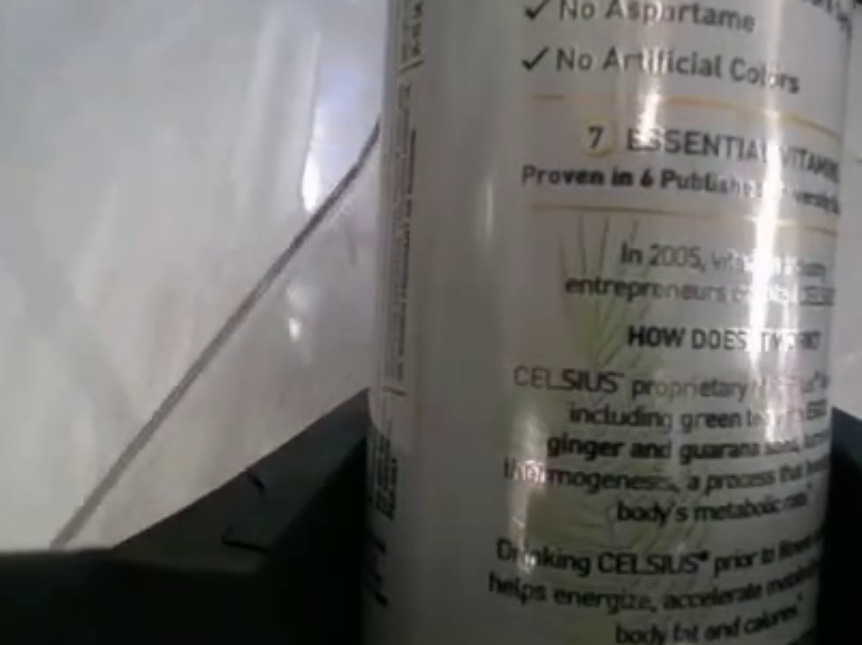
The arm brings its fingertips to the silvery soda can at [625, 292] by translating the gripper 0.0 cm to the right, 3.3 cm up and 3.6 cm back.
